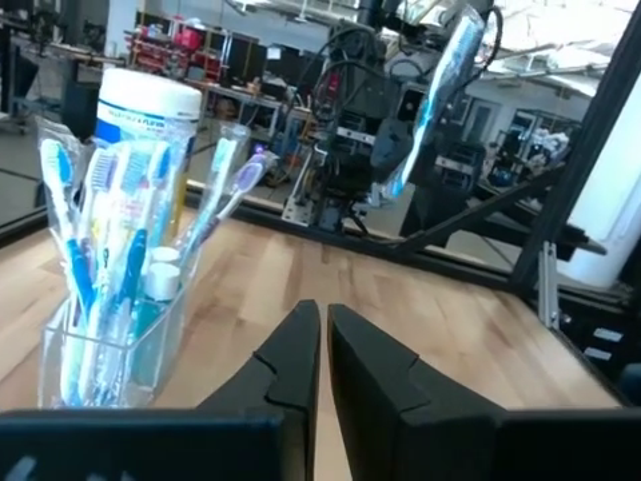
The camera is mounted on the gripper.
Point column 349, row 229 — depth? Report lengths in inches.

29 inches

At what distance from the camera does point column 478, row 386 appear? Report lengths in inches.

17 inches

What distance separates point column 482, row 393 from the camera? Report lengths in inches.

17 inches

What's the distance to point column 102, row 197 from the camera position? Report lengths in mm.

251 millimeters

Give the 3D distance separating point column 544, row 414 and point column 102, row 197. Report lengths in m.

0.26 meters

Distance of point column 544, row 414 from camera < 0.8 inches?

no

